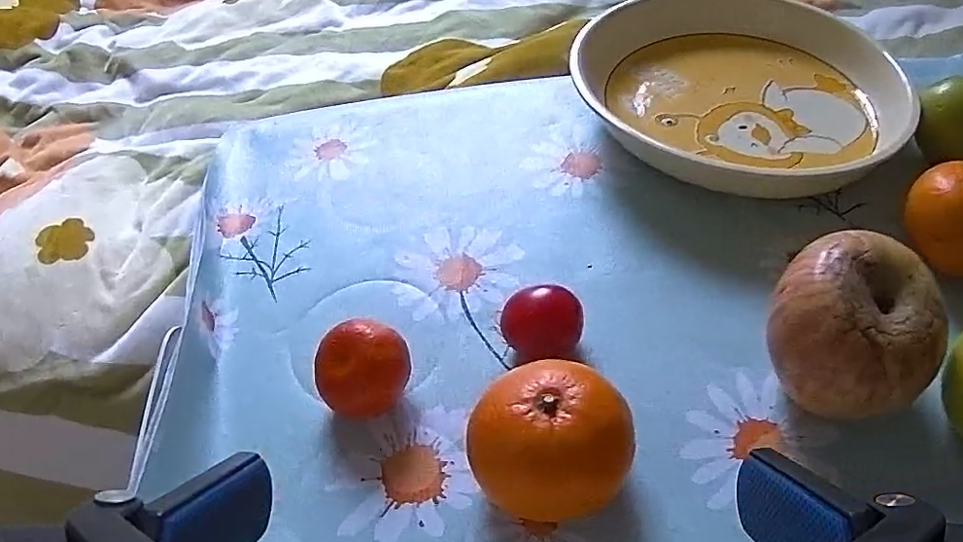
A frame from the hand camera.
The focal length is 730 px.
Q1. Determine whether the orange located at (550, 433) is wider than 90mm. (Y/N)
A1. N

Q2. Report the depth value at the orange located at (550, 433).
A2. 229mm

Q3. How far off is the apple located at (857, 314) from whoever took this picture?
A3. 227mm

